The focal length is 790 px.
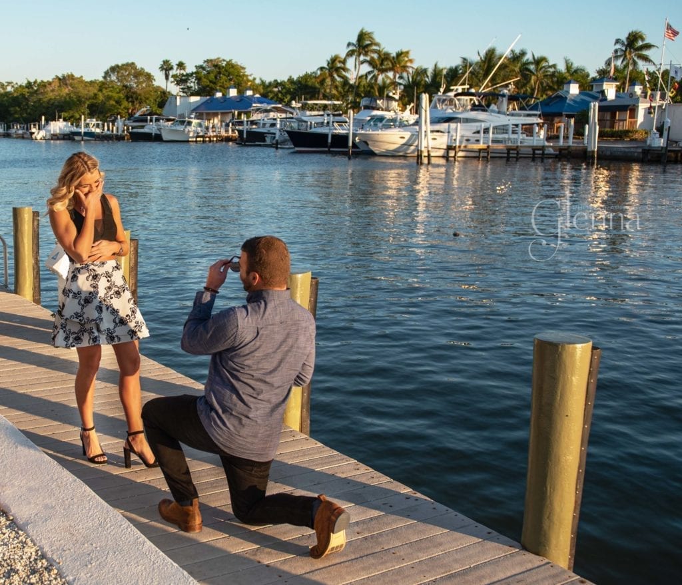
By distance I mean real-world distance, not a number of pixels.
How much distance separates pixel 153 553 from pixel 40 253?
16.6 m

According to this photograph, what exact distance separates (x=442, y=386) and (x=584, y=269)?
872 cm

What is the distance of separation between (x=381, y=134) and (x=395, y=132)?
109 cm

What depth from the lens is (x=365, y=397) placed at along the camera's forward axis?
8922 millimetres

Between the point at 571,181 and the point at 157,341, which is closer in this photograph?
the point at 157,341

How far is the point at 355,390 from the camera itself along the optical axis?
915cm

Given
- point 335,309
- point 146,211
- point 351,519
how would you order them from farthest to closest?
1. point 146,211
2. point 335,309
3. point 351,519

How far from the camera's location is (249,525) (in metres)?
4.14

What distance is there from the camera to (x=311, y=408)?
868cm

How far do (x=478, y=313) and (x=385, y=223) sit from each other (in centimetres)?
1169

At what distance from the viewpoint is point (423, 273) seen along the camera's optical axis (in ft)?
52.6

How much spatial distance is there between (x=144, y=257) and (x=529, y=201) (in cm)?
1761

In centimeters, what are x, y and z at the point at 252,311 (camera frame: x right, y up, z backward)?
(-41, -9, -364)

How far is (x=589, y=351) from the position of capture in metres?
3.96

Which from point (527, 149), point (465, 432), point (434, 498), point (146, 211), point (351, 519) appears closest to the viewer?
point (351, 519)

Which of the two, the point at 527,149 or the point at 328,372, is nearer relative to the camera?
the point at 328,372

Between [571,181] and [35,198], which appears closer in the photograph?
[35,198]

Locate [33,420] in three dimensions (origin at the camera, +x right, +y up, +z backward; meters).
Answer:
(-2.16, -0.90, -5.59)

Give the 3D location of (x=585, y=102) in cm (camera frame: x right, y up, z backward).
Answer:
(2360, 1841, -7675)

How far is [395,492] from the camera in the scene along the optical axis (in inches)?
185

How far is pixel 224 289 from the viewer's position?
14516 mm

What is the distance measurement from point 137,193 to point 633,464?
29645 millimetres

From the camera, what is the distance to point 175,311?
42.6ft
